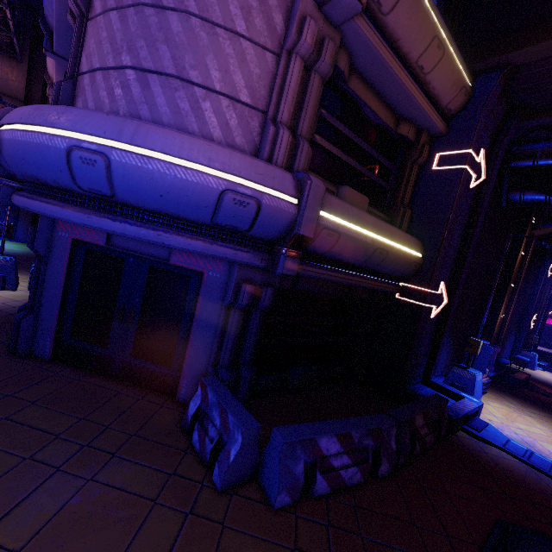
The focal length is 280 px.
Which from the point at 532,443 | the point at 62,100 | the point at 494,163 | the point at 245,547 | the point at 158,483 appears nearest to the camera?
the point at 245,547

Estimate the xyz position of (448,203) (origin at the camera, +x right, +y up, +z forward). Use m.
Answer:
(4.71, 1.96, 7.52)

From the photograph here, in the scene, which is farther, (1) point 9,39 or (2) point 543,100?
(1) point 9,39

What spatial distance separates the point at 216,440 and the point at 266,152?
15.5 ft

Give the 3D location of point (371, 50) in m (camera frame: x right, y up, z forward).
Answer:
(1.91, 4.51, 5.52)

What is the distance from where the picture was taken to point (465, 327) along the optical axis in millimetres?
11711

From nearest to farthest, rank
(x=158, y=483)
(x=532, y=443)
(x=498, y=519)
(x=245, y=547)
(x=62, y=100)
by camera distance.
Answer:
(x=245, y=547) → (x=158, y=483) → (x=498, y=519) → (x=62, y=100) → (x=532, y=443)

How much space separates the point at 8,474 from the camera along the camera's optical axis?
3291 mm

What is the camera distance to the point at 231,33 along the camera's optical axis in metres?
4.58

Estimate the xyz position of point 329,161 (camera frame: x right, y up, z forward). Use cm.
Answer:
(127, 270, 652)

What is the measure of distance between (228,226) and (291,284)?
2362mm

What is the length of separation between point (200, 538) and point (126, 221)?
4172 mm

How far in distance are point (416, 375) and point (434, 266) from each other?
373 cm

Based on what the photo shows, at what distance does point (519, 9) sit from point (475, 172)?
3.75 meters

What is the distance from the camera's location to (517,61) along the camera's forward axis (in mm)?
6758

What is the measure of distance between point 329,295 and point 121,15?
697 centimetres

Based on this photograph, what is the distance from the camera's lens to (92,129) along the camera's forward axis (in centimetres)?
374

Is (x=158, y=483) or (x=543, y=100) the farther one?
(x=543, y=100)

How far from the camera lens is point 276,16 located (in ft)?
15.6

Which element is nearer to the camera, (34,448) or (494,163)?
(34,448)

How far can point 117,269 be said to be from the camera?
558cm

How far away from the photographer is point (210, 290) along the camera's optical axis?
5266mm

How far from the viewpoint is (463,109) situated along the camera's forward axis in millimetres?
7555
